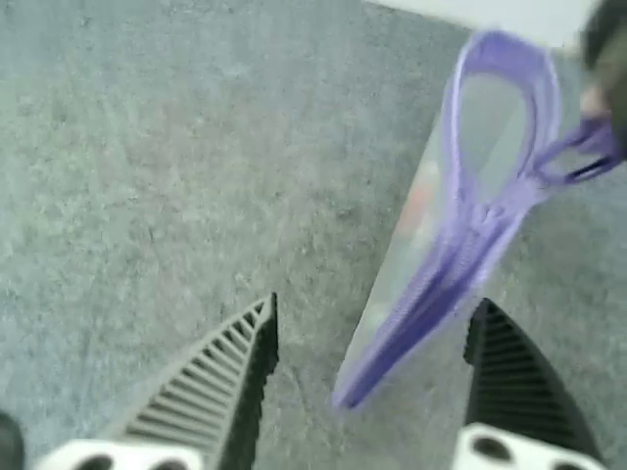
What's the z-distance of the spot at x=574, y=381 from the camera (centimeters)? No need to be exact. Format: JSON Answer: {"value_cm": 37}
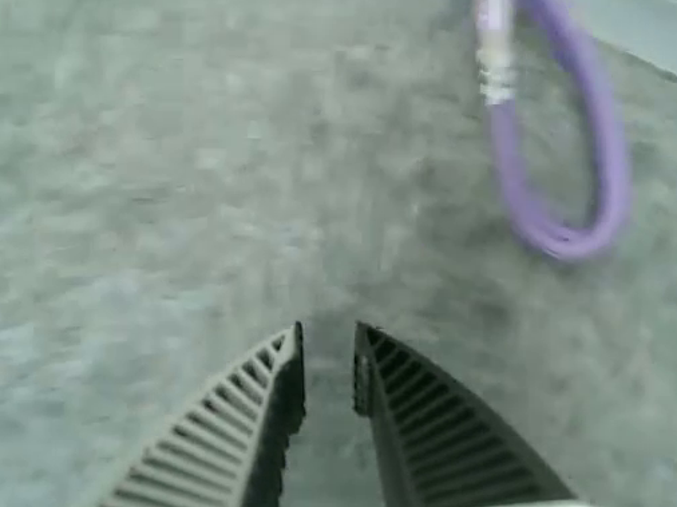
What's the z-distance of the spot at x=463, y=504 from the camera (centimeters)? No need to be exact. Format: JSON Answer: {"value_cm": 8}
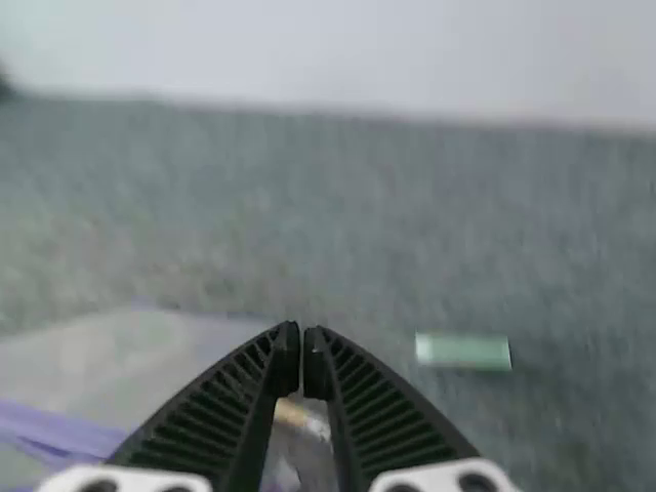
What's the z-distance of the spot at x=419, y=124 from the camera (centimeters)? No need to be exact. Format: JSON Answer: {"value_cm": 46}
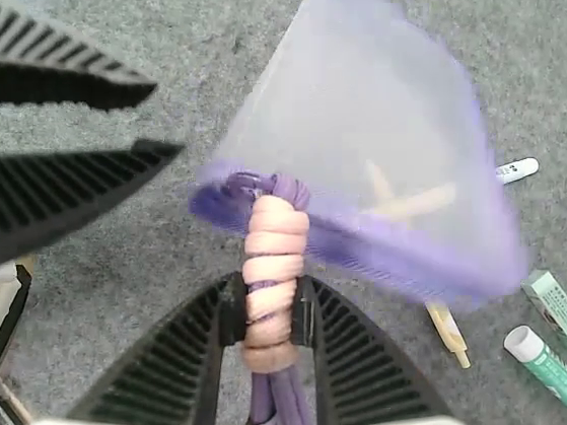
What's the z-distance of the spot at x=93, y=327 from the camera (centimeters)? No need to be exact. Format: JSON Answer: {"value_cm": 27}
